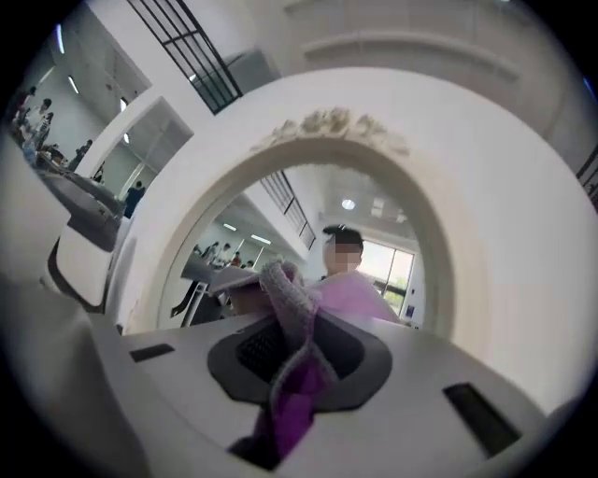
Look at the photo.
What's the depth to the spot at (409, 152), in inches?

The depth is 5.6 inches.

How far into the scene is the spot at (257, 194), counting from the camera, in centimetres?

313.2 centimetres or so.

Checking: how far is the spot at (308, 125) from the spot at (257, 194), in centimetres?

Best guess: 318.8 centimetres.

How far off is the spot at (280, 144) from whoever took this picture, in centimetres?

Maybe 25.3 centimetres.

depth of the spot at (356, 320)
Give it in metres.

Maybe 0.077 metres.

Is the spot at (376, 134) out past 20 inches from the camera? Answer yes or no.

no

